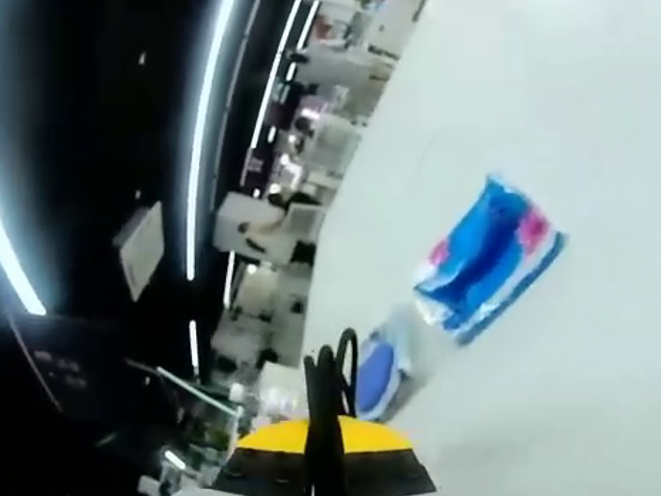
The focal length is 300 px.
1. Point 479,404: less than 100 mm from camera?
No.
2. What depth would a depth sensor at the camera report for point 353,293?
579 mm.
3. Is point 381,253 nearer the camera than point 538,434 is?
No.
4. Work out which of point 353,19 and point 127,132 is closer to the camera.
Point 127,132.
